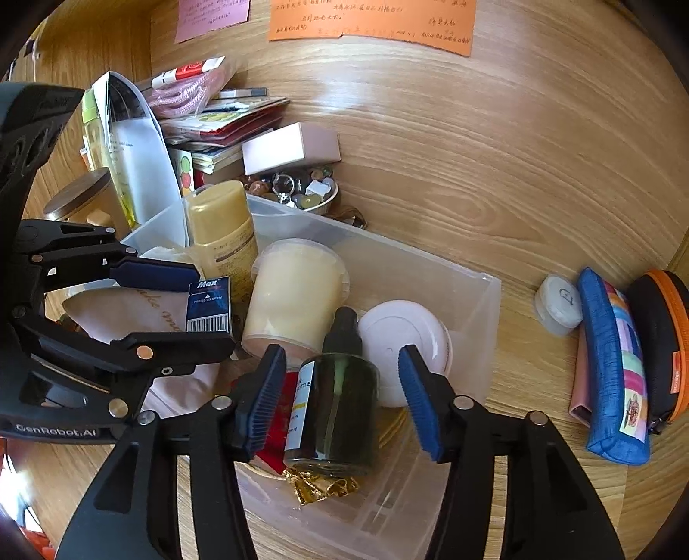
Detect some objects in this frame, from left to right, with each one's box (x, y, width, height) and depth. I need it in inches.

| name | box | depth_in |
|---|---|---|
| pink fabric pouch | [63, 287, 156, 131] | 4.0 |
| clear plastic bin | [123, 196, 378, 364] | 8.9 |
| cream cylindrical container | [185, 180, 73, 123] | 5.5 |
| pale pink box | [242, 122, 99, 53] | 7.8 |
| cream cylindrical container | [242, 239, 107, 128] | 6.0 |
| dark green glass bottle | [284, 307, 95, 170] | 3.6 |
| white round lid container | [359, 300, 93, 107] | 5.7 |
| white round lid container | [534, 275, 49, 61] | 8.0 |

